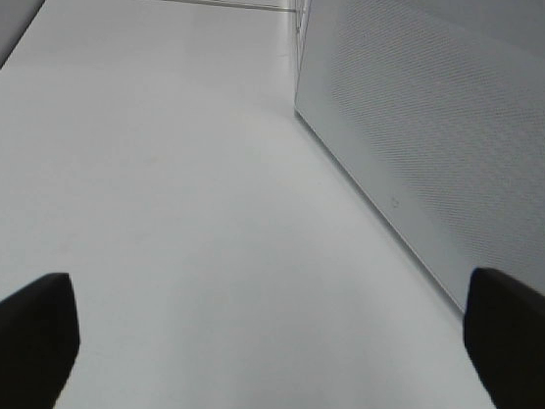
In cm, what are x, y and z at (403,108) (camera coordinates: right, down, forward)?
(9.6, -7.0, 35.2)

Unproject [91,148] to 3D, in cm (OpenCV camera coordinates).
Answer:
(-18.5, -5.7, 49.6)

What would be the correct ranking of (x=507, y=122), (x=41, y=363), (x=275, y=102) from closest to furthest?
(x=41, y=363), (x=507, y=122), (x=275, y=102)

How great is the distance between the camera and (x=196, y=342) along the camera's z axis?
0.371 m

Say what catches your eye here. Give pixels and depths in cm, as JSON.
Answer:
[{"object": "counter", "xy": [160, 213], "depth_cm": 44.7}]

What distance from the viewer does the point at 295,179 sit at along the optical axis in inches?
19.06

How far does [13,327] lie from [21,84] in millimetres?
546

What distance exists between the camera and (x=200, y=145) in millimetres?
509

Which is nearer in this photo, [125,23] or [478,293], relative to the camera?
[478,293]

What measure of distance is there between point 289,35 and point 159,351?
46.4cm

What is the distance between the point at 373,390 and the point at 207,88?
0.379 m

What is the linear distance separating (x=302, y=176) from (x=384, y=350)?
18.8cm

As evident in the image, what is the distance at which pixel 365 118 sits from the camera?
1.335ft

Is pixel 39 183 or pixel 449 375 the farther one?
pixel 39 183

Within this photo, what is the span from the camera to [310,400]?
34.9 centimetres

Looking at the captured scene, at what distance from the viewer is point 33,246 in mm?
416

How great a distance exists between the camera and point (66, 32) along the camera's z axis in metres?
0.632

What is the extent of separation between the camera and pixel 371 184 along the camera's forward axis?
1.439 feet
